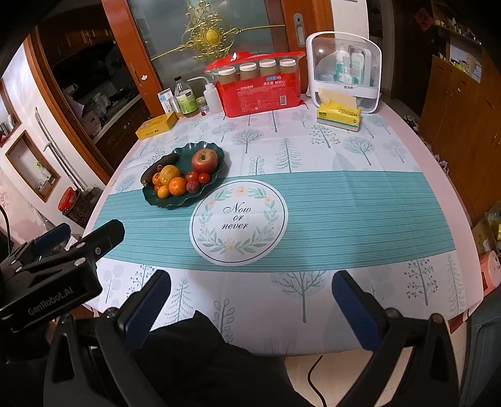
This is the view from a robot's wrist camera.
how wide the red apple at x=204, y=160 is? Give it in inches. About 2.5 inches, judging by the image.
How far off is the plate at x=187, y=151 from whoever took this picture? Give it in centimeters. 53.7 centimeters or so.
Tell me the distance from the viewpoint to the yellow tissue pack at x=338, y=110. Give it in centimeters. Around 46.6 centimeters.
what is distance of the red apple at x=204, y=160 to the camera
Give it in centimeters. 43.0 centimeters.
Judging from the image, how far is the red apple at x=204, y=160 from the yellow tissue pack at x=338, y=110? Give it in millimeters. approx 413 millimeters
